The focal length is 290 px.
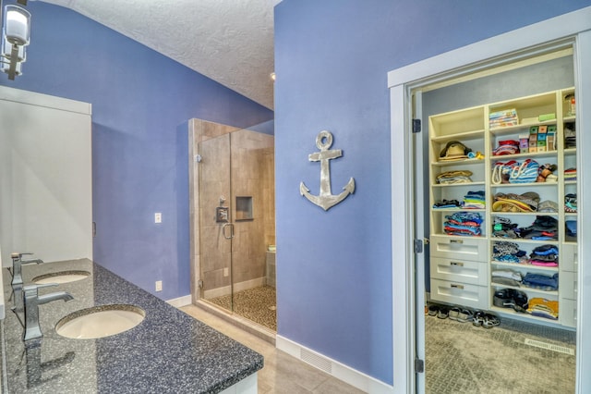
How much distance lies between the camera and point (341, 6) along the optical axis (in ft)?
6.70

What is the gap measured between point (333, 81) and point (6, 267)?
254 centimetres

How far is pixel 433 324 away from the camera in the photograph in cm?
295

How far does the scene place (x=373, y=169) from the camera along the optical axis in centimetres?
189

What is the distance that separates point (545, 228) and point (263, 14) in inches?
130

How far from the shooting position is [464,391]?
1916 mm

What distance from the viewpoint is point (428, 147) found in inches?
138

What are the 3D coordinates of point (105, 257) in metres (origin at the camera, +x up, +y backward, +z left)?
(-0.63, -3.02, 1.98)

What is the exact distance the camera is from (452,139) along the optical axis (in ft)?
11.2

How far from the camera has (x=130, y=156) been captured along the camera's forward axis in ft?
10.6

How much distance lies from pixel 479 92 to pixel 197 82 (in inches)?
134

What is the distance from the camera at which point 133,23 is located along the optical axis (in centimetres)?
296

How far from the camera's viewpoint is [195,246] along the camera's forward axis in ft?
11.7

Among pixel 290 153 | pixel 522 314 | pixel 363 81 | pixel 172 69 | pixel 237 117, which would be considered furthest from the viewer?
pixel 237 117

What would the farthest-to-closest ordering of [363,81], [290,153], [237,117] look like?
1. [237,117]
2. [290,153]
3. [363,81]

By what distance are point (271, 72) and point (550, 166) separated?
316 cm

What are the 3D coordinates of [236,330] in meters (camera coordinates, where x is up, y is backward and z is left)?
(-1.32, -2.88, 0.58)

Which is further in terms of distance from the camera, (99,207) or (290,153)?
(99,207)

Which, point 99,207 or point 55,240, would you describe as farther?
point 99,207

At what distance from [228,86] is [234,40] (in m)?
1.05

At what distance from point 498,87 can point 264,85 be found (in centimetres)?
279

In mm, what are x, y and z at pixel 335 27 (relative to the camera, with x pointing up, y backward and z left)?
(1214, -2078, -288)

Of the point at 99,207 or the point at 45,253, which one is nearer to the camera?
the point at 45,253
